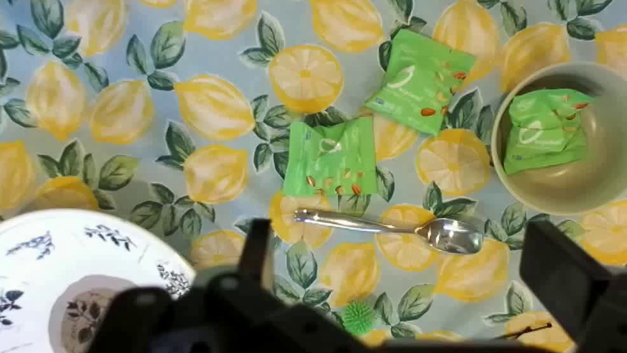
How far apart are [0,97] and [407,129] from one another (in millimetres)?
462

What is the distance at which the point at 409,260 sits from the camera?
1.755 ft

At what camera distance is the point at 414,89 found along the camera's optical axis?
0.484 m

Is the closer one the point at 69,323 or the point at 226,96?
the point at 226,96

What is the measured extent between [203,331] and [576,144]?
47.8 cm

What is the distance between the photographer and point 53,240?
1.742ft

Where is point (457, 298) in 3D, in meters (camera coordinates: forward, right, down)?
(0.539, 0.166, 0.141)

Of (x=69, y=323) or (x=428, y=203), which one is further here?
(x=69, y=323)

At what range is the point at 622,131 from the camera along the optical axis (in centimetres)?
45.7

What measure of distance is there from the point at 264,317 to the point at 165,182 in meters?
0.472

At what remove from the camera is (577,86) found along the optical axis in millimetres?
466

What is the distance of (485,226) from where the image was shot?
522 mm

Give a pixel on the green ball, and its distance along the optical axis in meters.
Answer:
(358, 317), 0.550 meters

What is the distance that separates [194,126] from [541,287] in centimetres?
44.0

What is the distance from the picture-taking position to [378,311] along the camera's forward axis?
54.7cm

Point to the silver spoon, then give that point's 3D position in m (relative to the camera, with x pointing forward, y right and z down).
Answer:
(391,228), at (0.527, 0.088, 0.058)

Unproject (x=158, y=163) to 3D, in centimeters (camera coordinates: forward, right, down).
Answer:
(53.5, -17.7, -1.4)

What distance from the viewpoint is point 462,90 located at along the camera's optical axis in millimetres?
499

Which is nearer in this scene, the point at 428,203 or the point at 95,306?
the point at 428,203
